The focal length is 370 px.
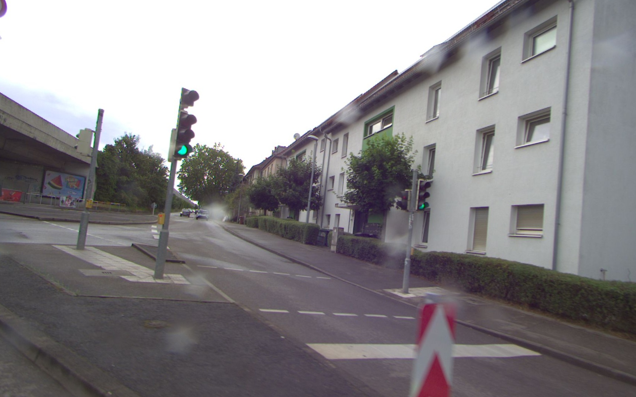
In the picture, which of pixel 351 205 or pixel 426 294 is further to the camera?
pixel 351 205

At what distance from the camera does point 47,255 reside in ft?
25.2

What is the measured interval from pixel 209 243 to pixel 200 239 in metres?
1.42

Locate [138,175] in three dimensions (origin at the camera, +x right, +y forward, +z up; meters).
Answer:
(-24.92, 52.22, 3.12)

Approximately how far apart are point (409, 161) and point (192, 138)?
11659 mm

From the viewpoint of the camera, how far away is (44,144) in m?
29.6

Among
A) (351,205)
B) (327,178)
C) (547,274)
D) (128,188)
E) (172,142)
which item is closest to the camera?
(172,142)

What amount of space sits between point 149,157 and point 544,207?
6595 cm

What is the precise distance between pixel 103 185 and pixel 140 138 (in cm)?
1065

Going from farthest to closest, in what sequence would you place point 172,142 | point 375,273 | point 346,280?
1. point 375,273
2. point 346,280
3. point 172,142

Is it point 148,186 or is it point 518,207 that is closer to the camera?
point 518,207

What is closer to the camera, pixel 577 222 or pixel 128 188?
pixel 577 222

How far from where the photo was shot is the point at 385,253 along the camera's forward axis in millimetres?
14299

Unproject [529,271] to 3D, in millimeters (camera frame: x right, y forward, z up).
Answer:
(5429, 9210, -1796)

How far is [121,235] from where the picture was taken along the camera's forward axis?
13447mm

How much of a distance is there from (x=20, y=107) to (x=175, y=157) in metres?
26.2

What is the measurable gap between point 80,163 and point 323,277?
39.8m

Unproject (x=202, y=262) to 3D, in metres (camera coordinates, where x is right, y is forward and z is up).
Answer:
(-3.08, 9.93, -1.67)

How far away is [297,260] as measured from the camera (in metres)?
14.1

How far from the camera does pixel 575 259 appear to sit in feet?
30.4

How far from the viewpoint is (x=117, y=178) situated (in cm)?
4975

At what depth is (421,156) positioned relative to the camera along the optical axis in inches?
654

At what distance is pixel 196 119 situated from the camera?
6.96 metres
